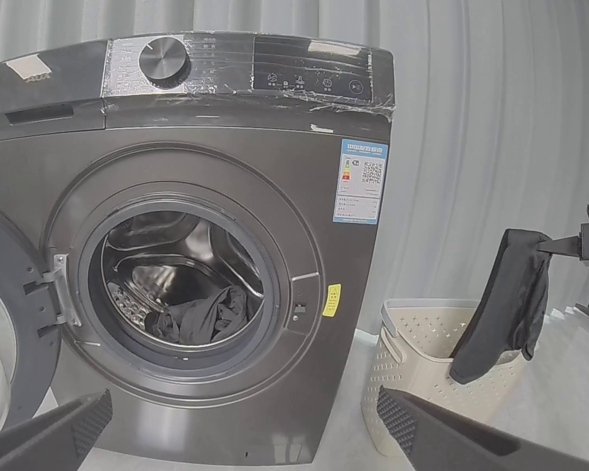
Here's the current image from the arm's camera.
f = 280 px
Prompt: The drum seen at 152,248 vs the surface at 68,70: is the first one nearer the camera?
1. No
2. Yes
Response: 1

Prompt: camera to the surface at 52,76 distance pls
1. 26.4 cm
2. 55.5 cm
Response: 1

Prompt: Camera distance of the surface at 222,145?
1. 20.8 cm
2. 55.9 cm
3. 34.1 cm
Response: 3

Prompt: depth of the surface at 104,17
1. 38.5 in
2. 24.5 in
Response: 2

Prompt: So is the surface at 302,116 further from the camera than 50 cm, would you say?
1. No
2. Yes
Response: 1

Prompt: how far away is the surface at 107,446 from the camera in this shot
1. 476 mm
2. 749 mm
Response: 1

